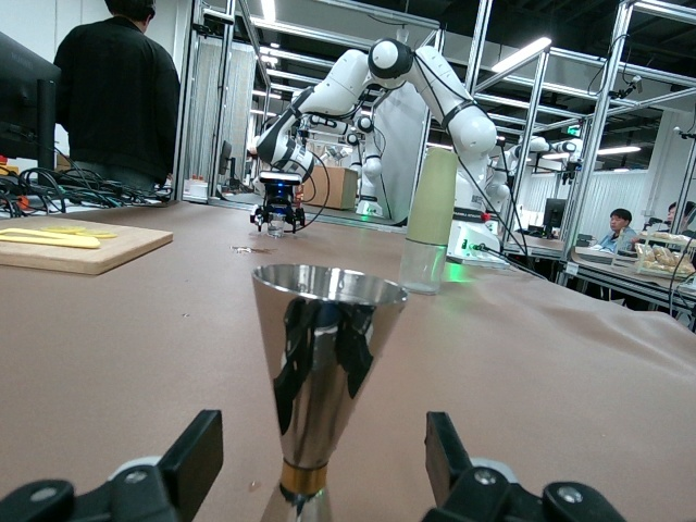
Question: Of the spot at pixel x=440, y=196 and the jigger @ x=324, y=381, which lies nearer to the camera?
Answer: The jigger @ x=324, y=381.

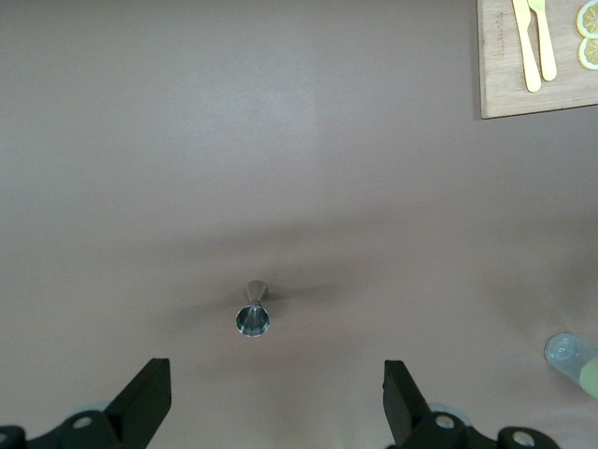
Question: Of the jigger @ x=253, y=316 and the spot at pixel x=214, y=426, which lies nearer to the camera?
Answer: The jigger @ x=253, y=316.

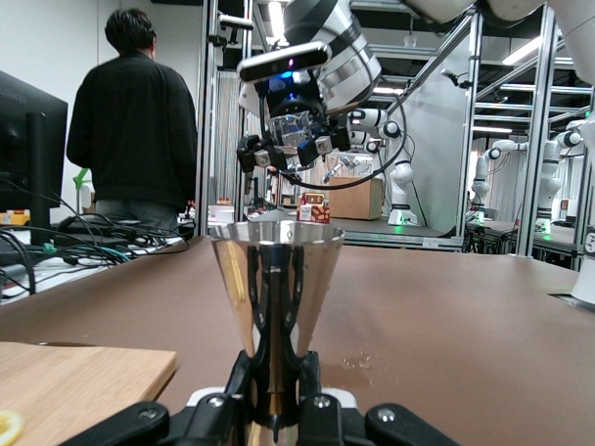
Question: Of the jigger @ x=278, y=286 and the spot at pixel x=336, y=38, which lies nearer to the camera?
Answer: The jigger @ x=278, y=286.

